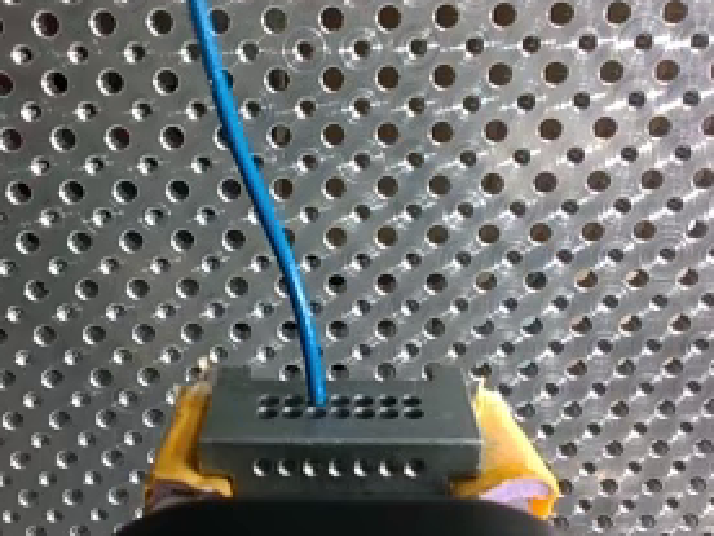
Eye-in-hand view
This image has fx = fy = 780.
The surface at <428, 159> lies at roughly 30 centimetres from the camera.
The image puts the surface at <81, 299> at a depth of 31 centimetres.
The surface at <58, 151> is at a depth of 29 centimetres.
